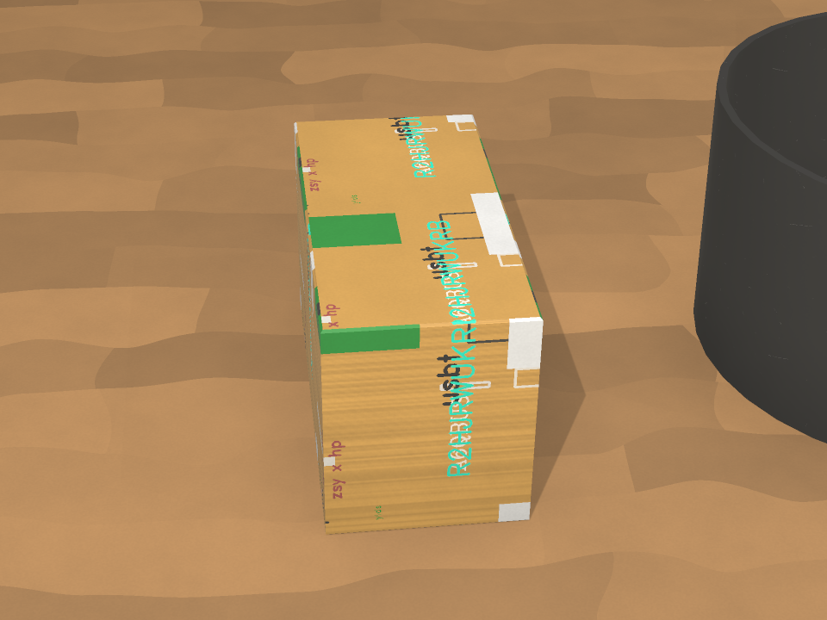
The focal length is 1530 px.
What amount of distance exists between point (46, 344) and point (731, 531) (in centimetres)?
25.5

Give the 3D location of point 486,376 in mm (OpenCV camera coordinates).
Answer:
(21, 20, 448)

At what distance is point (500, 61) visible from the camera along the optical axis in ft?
2.530

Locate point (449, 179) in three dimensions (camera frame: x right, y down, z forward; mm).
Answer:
(12, -43, 507)

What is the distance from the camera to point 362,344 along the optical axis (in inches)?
17.17

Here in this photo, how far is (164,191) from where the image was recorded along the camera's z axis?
65.6cm

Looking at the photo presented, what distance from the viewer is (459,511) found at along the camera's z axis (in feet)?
1.561

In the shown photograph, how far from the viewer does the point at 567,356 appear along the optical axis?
557mm

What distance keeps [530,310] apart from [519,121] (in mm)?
287

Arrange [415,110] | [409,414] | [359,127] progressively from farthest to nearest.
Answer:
[415,110], [359,127], [409,414]

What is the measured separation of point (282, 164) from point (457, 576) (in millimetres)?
270

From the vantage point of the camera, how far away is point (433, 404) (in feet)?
1.480

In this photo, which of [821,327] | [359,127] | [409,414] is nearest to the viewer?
[409,414]

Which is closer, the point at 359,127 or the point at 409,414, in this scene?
the point at 409,414

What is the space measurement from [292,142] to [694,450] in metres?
0.266

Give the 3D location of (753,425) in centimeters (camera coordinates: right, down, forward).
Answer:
(11.7, 4.0, 52.4)

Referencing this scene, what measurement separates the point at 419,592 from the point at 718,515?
0.102 meters

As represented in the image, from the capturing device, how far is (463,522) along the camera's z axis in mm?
479

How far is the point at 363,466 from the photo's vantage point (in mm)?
461

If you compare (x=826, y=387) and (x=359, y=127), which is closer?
(x=826, y=387)

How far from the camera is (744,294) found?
521mm

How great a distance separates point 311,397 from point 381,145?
9.0 cm

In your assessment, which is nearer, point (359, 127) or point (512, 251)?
point (512, 251)
